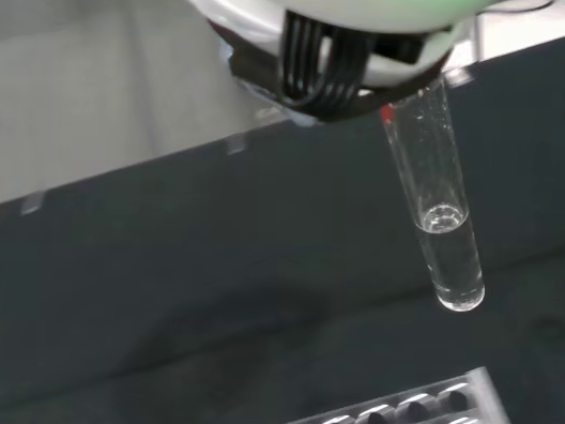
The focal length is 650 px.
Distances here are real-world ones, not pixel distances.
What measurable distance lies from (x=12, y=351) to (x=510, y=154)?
508 mm

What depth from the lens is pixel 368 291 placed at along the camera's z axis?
0.551 meters

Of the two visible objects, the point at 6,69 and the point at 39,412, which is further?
the point at 6,69

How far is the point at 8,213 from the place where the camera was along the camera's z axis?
79.1 cm

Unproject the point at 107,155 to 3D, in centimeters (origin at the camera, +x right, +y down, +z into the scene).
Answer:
(-31.0, -10.0, 116.5)

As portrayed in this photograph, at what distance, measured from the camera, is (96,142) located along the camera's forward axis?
1160 millimetres

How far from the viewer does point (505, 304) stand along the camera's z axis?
50.8 cm

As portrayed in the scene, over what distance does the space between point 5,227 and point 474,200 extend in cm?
52.6

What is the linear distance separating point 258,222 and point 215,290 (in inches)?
3.77

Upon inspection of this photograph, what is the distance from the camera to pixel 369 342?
0.510m

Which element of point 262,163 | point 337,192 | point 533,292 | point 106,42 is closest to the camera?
point 533,292

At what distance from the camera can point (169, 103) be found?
113.7cm

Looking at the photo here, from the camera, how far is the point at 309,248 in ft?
2.004

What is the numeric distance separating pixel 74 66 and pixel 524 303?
2.906 feet

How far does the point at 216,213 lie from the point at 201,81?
1.624 feet

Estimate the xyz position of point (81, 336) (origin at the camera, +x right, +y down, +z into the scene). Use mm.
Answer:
(-182, 113, 592)

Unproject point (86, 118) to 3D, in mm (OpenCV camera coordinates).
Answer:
(-343, -164, 1150)

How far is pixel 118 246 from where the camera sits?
27.00 inches

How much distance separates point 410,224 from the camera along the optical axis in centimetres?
60.5

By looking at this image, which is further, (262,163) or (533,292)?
(262,163)

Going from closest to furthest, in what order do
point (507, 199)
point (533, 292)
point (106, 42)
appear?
point (533, 292), point (507, 199), point (106, 42)

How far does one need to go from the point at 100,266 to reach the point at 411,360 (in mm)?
339

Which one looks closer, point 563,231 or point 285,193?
point 563,231
